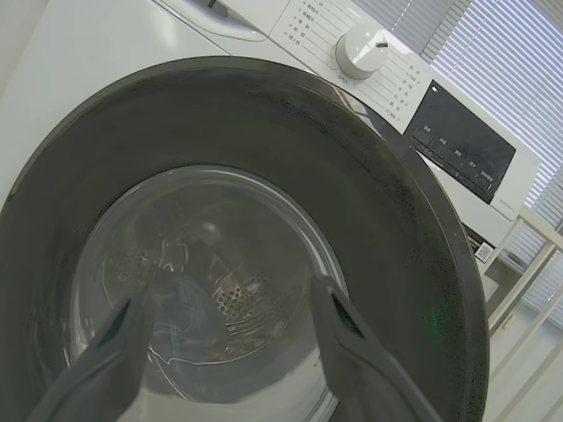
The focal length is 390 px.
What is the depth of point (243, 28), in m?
0.401
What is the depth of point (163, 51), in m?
0.384
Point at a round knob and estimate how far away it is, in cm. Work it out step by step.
Position in the image: (361, 47)
Endpoints: (342, 70), (383, 29)
Size in pixels = √((383 − 342)² + (70 − 29)²) = 58 px
Physical size ≈ 6.6 cm
Distance from the camera = focal length × physical size / size in pixels = 390 × 6.6 / 58 = 44.4 cm
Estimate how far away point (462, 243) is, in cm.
25.3
